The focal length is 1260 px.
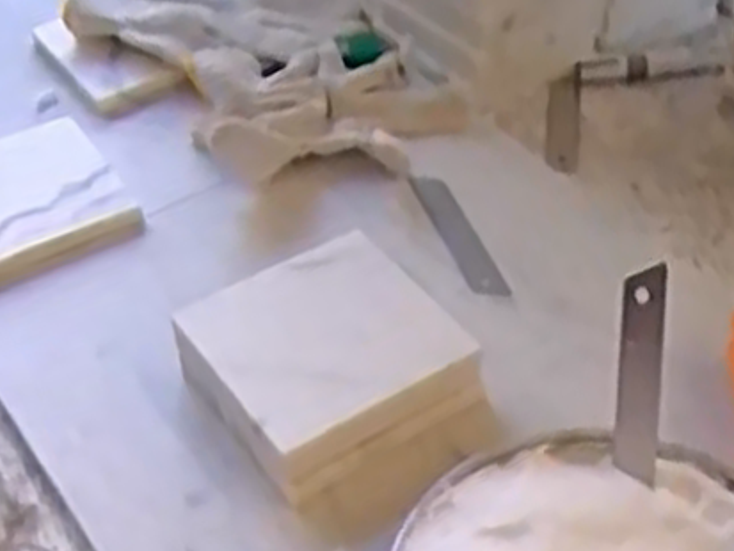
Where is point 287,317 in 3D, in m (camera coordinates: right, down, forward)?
(-0.035, 0.018, 0.566)

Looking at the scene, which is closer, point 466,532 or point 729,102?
point 466,532

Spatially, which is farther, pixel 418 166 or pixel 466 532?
pixel 418 166

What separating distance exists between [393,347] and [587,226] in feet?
0.52

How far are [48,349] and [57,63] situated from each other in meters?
0.25

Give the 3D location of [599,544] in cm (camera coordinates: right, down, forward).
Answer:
(8.4, 9.7, 45.2)

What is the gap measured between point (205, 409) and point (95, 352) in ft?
0.20

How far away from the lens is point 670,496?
0.48 metres

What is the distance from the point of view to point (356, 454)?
0.54 metres

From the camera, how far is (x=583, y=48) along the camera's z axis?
765mm

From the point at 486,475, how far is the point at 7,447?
22.3 cm

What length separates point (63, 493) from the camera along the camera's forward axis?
54.0cm

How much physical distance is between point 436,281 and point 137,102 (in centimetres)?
24.5

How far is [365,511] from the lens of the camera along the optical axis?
55.3 centimetres

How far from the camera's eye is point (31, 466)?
563mm

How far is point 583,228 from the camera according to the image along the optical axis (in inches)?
25.45

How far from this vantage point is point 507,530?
1.500 feet

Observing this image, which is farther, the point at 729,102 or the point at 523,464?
the point at 729,102

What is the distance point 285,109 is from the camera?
71.7 cm

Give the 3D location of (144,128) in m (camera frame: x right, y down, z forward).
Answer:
(-0.130, -0.086, 0.745)

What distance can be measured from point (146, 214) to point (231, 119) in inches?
2.67
